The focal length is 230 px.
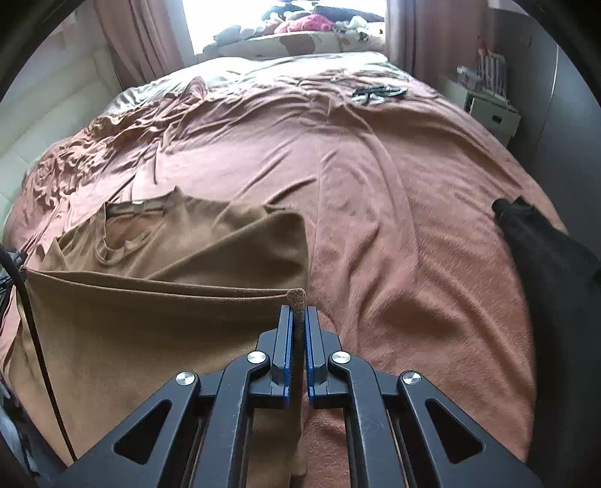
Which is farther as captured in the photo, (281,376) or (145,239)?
(145,239)

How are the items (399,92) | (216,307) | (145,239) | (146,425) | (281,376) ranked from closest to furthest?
1. (146,425)
2. (281,376)
3. (216,307)
4. (145,239)
5. (399,92)

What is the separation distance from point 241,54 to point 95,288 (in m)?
1.613

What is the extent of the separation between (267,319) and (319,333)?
6.0 centimetres

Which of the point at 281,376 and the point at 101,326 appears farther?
the point at 101,326

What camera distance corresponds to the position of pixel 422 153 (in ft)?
0.972

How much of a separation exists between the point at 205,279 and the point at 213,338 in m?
0.060

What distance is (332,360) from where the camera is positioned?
0.079 meters

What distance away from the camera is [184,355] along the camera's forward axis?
0.541 ft

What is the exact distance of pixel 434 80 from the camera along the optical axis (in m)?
0.933

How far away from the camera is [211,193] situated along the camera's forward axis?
12.50 inches

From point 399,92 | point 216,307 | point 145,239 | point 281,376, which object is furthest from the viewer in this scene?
point 399,92

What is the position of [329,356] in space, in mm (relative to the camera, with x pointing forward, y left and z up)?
(82, -13, -39)

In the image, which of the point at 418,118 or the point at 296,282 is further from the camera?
the point at 418,118

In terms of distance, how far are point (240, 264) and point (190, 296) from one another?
62 millimetres

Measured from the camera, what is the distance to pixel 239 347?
0.157 meters

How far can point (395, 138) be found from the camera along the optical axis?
316 mm

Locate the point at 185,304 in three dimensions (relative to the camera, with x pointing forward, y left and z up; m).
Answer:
(0.154, 0.078, -0.037)

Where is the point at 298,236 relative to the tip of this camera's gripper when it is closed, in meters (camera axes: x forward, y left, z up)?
(0.075, -0.001, 0.050)

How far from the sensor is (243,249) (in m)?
0.203

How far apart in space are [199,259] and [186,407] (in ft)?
0.544

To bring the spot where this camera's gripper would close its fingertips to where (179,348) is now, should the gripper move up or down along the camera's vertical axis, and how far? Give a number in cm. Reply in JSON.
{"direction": "down", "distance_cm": 4.2}

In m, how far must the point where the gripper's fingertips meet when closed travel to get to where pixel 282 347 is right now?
0.039

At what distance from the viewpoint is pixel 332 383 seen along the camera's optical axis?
0.073m

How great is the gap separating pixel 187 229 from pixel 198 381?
0.694ft

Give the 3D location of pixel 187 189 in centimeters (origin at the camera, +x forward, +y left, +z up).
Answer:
(33.7, 16.9, 9.8)

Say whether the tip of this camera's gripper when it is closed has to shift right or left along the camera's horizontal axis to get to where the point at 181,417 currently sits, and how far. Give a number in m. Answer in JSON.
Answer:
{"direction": "left", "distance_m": 0.033}
